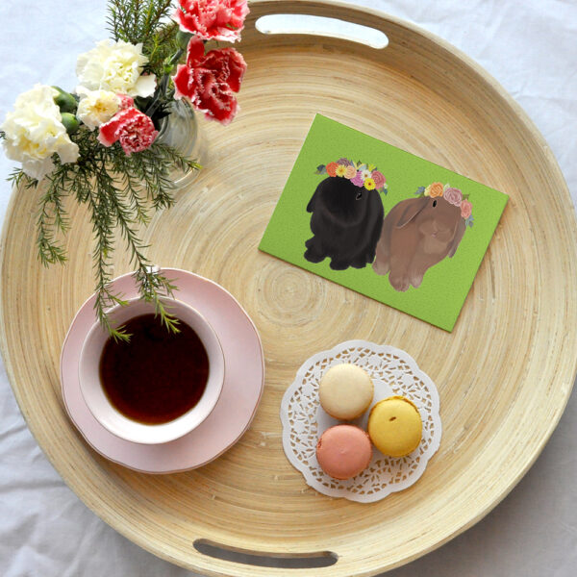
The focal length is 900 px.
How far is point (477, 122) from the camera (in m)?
0.687
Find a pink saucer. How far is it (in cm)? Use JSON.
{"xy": [222, 413], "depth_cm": 64.1}
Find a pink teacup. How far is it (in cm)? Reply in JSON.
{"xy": [120, 419], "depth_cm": 62.5}
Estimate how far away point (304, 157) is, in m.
0.684
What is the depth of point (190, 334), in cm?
63.4
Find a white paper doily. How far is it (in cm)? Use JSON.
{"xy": [315, 419], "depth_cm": 66.2}
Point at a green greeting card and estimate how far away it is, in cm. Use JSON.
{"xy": [384, 222], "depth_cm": 67.9}
